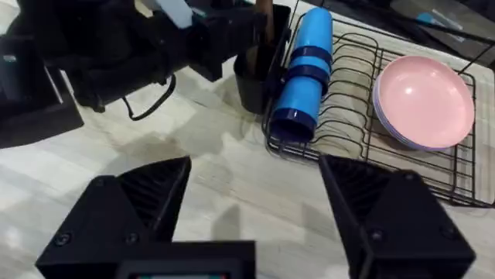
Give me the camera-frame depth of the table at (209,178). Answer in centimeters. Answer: 48.0
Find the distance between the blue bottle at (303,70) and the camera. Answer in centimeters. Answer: 45.9
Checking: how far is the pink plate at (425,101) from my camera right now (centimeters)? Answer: 51.8
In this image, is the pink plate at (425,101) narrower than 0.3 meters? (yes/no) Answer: Yes.
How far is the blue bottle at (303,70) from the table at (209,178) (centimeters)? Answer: 23.7
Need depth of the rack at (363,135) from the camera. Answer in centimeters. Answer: 52.2
